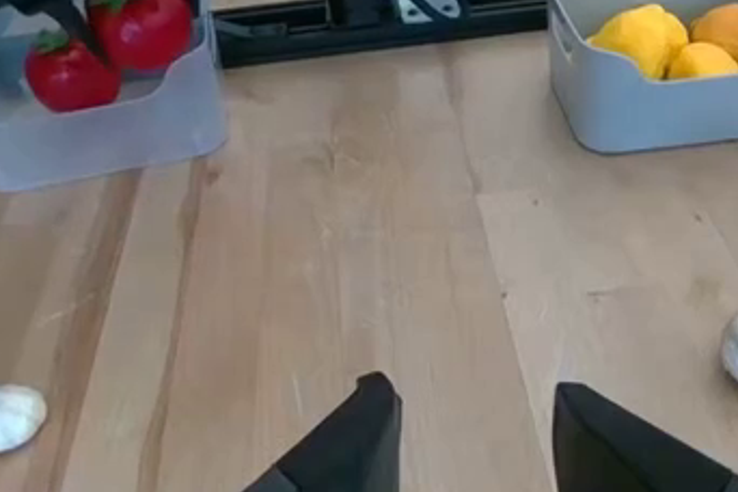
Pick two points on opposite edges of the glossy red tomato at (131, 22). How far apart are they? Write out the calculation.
Real span ≈ 6.4 cm
Opposite edges: (93, 29), (190, 12)
Span in the image = √((190 - 93)² + (29 - 12)²) = 98 px
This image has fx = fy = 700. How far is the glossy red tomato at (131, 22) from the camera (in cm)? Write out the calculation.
Depth = focal length × real span / span in the image = 700 × 6.4 / 98 = 45.7 cm
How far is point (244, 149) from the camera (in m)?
0.53
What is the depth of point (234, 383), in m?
0.38
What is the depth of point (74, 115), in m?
0.47
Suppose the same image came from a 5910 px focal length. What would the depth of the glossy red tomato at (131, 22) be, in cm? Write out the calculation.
Depth = focal length × real span / span in the image = 5910 × 6.4 / 98 = 386.0 cm
